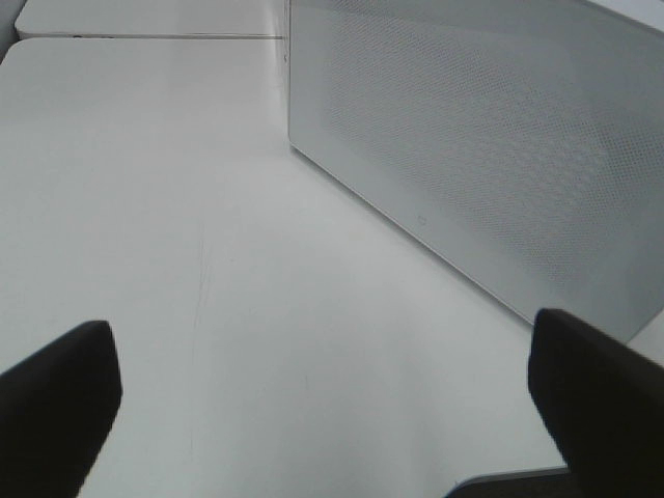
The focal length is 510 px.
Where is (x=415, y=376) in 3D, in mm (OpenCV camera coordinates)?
(66, 116, 397)

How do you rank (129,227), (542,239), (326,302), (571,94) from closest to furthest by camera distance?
(571,94)
(542,239)
(326,302)
(129,227)

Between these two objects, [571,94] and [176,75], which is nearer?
[571,94]

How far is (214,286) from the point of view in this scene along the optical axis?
444 millimetres

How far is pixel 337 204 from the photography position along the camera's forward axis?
51.9cm

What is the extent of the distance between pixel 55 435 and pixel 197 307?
1.119 feet

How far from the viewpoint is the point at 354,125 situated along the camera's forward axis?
1.537 feet

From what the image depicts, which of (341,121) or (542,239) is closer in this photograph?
(542,239)

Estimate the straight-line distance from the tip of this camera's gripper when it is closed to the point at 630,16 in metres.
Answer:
0.246

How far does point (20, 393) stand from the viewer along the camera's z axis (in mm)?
86

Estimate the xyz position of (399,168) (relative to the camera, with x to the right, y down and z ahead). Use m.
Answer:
(0.061, -0.051, 0.450)

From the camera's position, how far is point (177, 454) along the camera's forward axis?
1.147 ft

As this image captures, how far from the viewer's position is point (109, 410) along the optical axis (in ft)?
0.380

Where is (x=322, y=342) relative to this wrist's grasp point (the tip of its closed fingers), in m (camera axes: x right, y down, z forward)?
(-0.006, 0.062, 0.292)

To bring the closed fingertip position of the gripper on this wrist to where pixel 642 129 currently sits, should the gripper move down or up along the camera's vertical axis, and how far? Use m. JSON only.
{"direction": "up", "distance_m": 0.084}

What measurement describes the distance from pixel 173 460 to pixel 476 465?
0.677 ft

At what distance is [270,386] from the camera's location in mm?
385

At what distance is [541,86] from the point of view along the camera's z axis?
313mm

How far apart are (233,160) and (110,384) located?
459 millimetres

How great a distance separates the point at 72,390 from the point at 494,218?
34.6cm

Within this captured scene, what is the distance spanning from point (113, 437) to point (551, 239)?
334mm

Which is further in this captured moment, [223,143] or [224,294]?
[223,143]

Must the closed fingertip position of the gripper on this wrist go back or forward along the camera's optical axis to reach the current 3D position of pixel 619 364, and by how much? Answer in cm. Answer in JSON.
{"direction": "back", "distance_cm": 2.9}

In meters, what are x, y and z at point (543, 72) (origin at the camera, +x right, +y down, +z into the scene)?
(0.127, -0.092, 0.307)

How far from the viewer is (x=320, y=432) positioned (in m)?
0.364

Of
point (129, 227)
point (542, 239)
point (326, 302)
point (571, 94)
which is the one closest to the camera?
point (571, 94)

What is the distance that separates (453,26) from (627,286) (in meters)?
0.204
